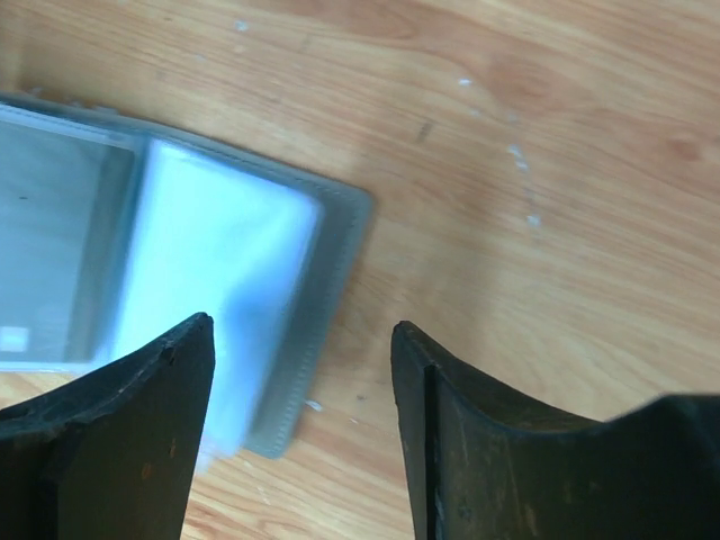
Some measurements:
point x=47, y=234 depth value = 13.8 cm.
distance camera to point x=321, y=450 = 18.3 cm.
farther one between point x=559, y=240 and point x=69, y=487 = Point x=559, y=240.
point x=224, y=151 vs point x=66, y=119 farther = Point x=224, y=151.
point x=574, y=71 depth from viewpoint = 13.8 cm.
Euclidean point x=224, y=151–point x=69, y=487 = 11.6 cm.
point x=574, y=71 to point x=559, y=240 straight line = 4.8 cm.
